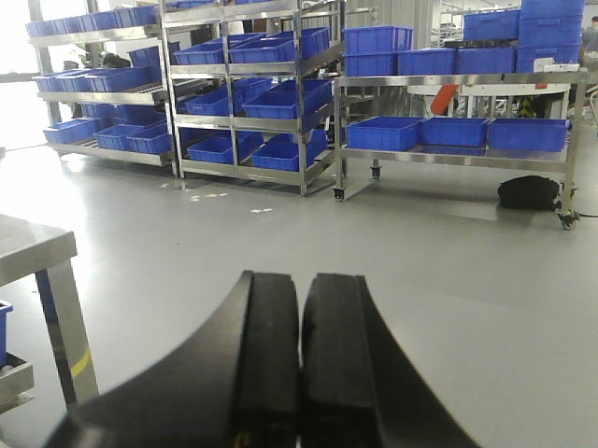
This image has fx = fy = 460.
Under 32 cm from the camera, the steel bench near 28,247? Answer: No.
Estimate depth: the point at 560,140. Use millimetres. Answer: 2672 mm.
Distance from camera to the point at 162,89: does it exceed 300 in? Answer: No.
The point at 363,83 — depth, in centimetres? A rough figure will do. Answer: 286 cm.
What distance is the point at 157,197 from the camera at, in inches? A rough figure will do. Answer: 133 in.
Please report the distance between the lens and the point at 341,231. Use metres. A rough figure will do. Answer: 2.58 m.
